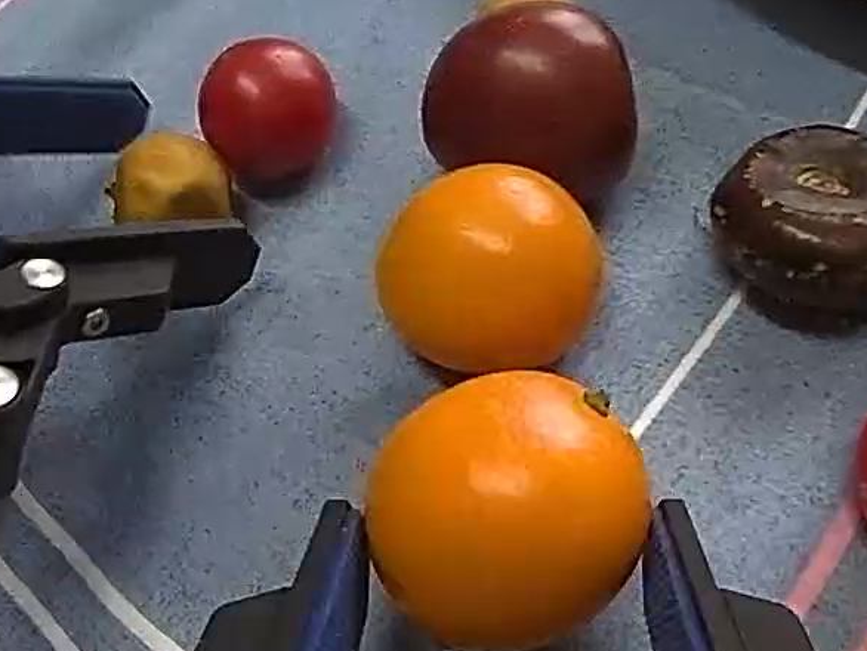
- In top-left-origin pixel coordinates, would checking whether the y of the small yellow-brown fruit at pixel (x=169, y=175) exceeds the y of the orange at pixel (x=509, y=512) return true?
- no
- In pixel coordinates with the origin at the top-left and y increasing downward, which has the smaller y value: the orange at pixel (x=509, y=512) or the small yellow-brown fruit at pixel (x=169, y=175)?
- the small yellow-brown fruit
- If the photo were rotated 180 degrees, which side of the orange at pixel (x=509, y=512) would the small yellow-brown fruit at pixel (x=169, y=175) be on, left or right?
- right
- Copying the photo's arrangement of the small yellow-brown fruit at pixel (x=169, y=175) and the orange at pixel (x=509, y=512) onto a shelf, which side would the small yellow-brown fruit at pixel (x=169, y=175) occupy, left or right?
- left
